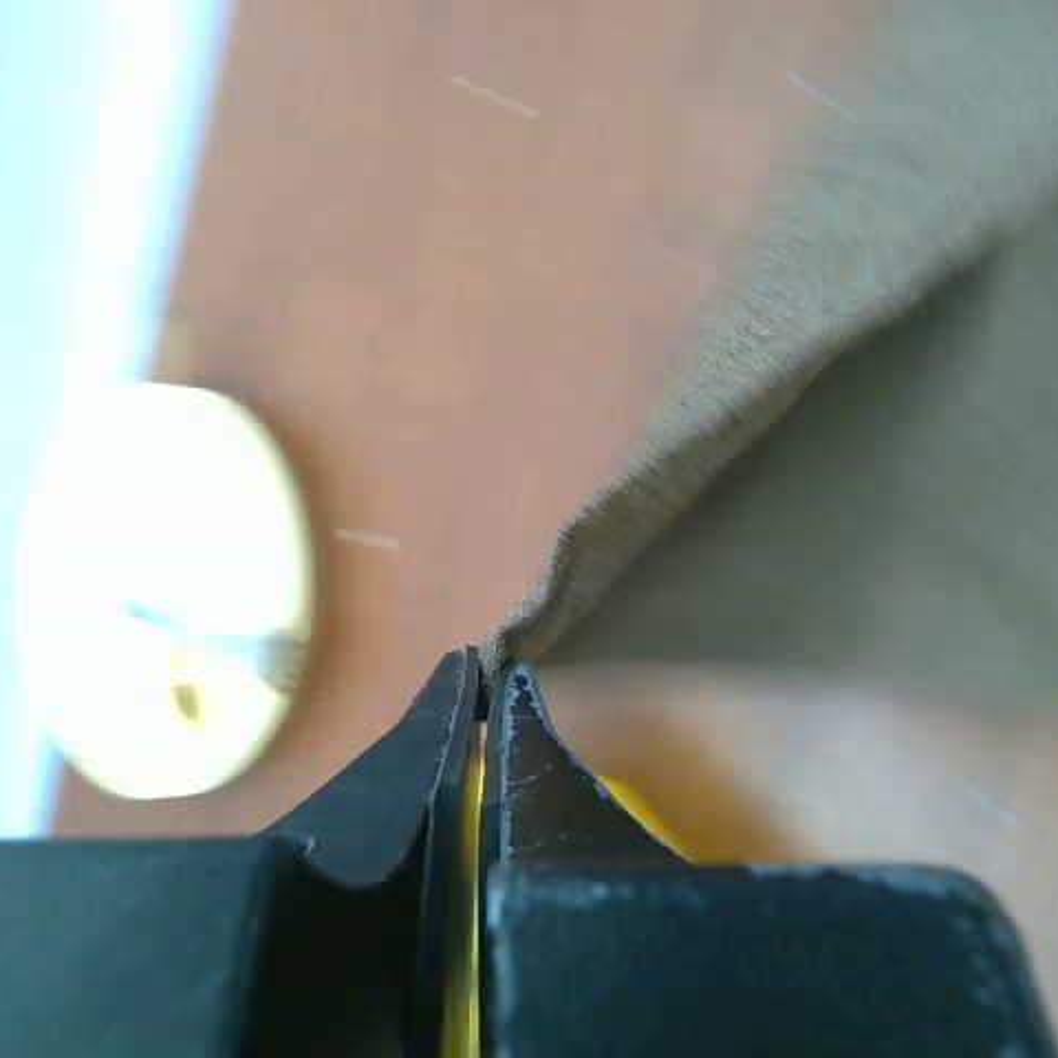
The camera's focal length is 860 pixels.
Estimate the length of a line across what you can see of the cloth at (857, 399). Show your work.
Real size ≈ 18.8 cm
Edge pixels: (857, 78), (857, 675)
Size in the image = 675 − 78 = 597 px
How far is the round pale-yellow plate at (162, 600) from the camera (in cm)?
41.5
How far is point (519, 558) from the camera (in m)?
0.333
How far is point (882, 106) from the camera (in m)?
0.264
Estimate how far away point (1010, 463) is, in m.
0.236
